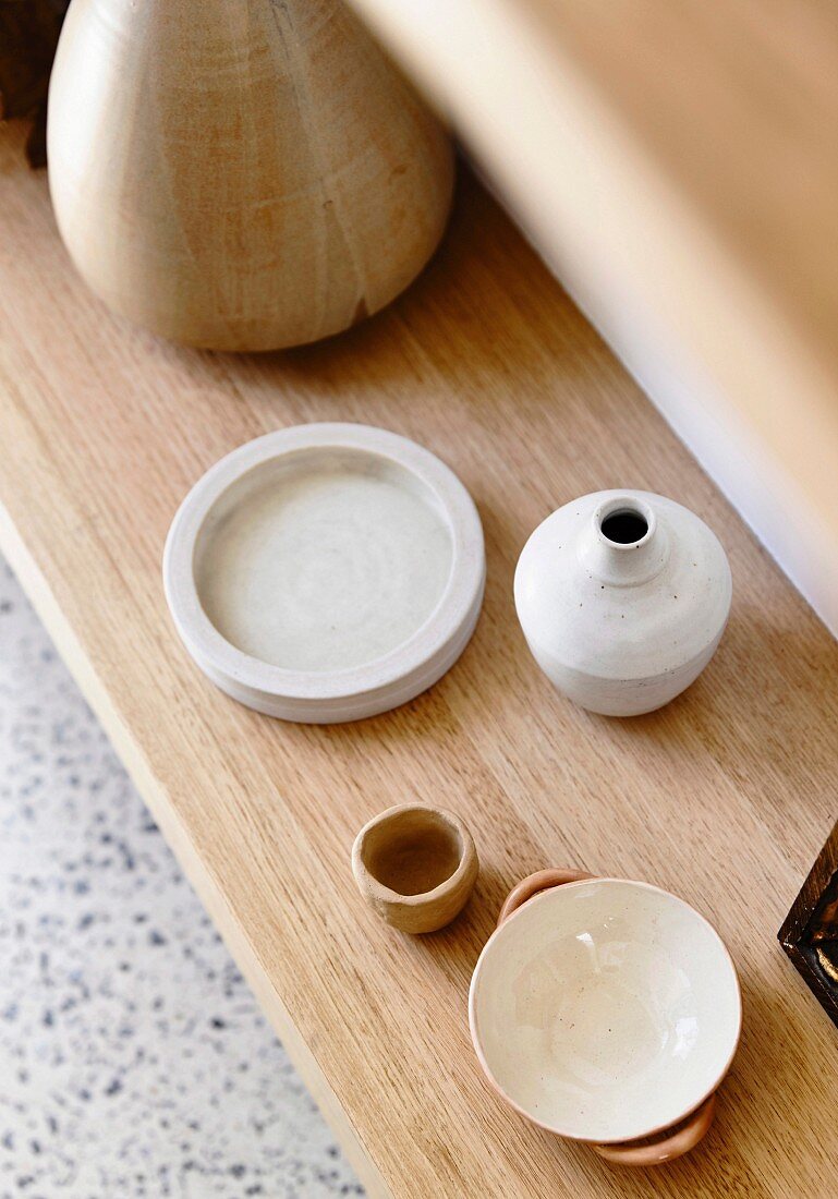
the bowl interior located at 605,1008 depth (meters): 0.933
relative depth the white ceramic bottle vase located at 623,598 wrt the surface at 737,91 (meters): 0.523
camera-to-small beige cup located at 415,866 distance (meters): 0.978
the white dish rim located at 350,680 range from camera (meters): 1.005
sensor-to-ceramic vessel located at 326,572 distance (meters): 1.072
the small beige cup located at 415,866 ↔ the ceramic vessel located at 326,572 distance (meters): 0.194
